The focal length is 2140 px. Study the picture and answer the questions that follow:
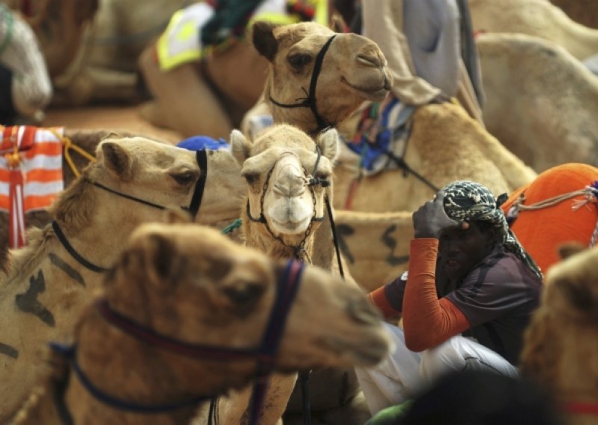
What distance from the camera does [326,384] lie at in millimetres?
9367

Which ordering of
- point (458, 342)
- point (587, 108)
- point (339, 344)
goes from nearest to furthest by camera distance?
point (339, 344)
point (458, 342)
point (587, 108)

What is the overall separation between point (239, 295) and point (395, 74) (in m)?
7.99

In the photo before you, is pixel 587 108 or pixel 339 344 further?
pixel 587 108

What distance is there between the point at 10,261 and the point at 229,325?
358 cm

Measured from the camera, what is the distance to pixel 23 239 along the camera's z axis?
1037cm

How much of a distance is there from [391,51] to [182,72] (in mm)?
7266

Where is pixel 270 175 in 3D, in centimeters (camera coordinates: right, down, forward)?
(-10, -13, 737)

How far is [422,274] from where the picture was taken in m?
7.34

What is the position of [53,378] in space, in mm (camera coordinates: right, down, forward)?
(-592, 401, 5156)

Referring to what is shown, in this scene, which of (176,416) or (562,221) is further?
(562,221)

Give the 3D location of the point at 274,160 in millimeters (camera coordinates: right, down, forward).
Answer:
(-85, -181, 7457)

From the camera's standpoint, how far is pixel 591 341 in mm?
4742

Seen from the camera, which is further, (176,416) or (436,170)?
(436,170)

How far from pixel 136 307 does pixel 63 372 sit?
1.29ft

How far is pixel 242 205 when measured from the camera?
26.9 feet

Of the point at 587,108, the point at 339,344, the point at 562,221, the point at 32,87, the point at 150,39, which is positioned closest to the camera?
the point at 339,344

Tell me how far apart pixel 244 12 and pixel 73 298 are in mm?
10857

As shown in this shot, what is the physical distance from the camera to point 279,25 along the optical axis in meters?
10.00

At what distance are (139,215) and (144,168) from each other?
0.20 metres

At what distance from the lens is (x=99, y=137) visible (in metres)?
10.6

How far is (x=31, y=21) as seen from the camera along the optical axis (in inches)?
984

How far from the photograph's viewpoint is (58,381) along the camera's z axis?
5168 mm
